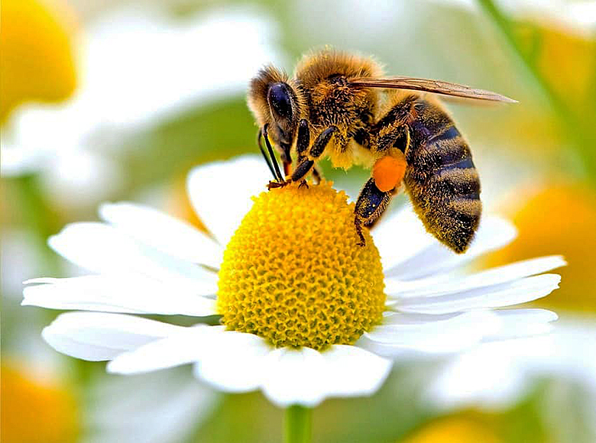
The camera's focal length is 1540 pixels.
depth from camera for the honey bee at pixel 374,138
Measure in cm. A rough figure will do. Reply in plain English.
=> The honey bee at pixel 374,138 appears at a camera distance of 7 centimetres.
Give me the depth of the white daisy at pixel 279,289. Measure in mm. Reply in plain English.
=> The white daisy at pixel 279,289 lies at roughly 64 millimetres from the camera.
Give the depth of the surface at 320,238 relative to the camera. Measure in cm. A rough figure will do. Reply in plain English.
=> The depth of the surface at 320,238 is 7 centimetres.
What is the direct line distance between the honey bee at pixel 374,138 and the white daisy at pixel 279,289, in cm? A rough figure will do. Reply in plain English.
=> In the real scene, the honey bee at pixel 374,138 and the white daisy at pixel 279,289 are separated by 1 centimetre, point to point.
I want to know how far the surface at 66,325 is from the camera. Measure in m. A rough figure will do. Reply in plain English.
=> The surface at 66,325 has a depth from the camera of 0.06 metres.
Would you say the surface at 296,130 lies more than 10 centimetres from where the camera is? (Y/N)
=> N.
